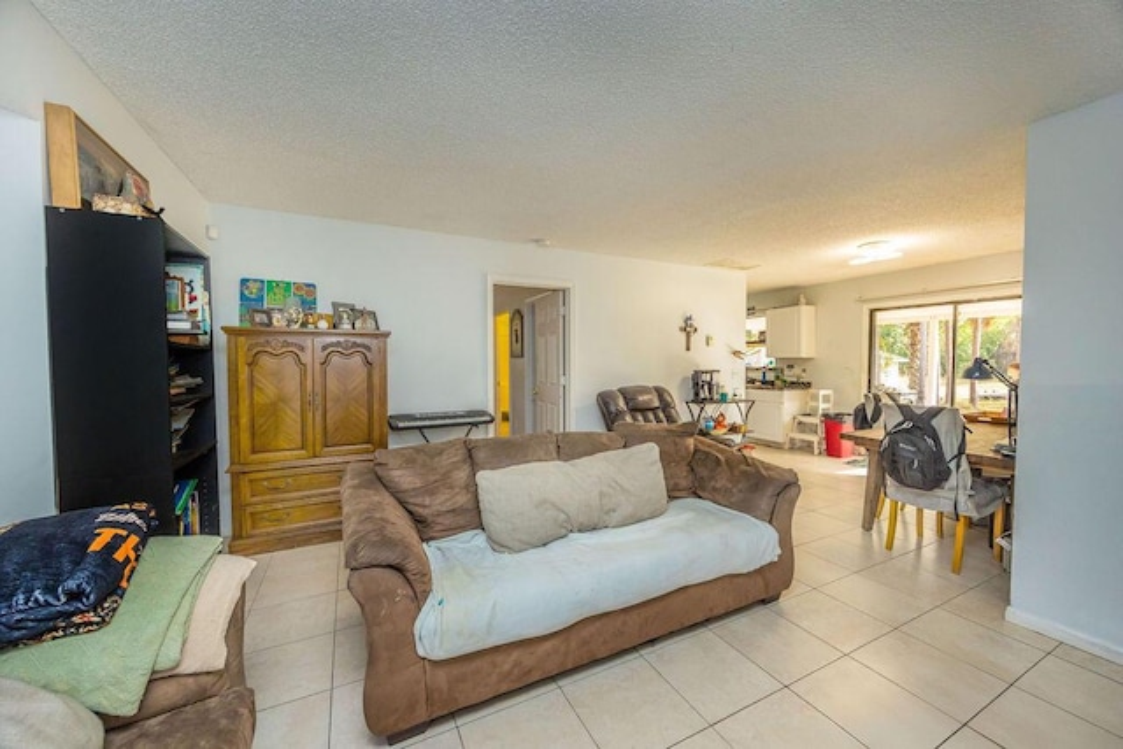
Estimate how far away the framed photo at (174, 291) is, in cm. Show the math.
Endpoints: (174, 276), (177, 312)
Real size ≈ 18.0 cm
Size in the image = √((177 − 174)² + (312 − 276)²) = 36 px
Focal length ≈ 440 px
Depth = focal length × real size ÷ size in the image = 440 × 18.0 ÷ 36 = 220.0 cm
